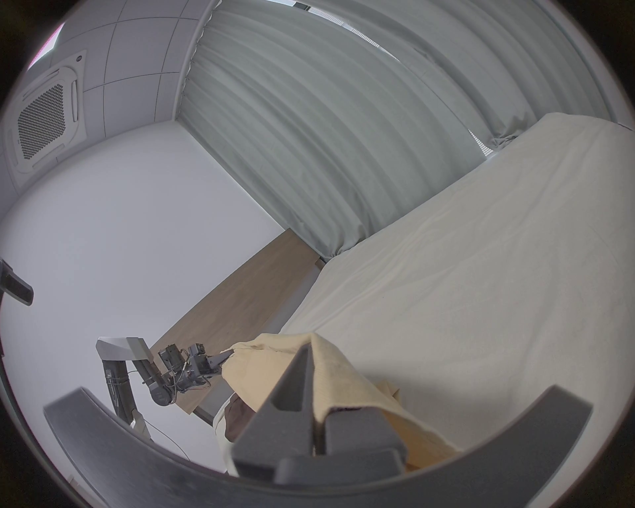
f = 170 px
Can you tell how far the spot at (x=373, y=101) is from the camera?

0.732 metres

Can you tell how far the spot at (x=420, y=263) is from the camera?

0.523 metres

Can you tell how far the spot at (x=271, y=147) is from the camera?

1.187 metres

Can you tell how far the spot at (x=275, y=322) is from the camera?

1.089 metres

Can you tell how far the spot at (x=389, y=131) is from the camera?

0.804 metres

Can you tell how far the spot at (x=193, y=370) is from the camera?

0.358 metres

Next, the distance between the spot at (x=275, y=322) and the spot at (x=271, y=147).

1.304 metres

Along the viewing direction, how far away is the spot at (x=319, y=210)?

1.341 metres

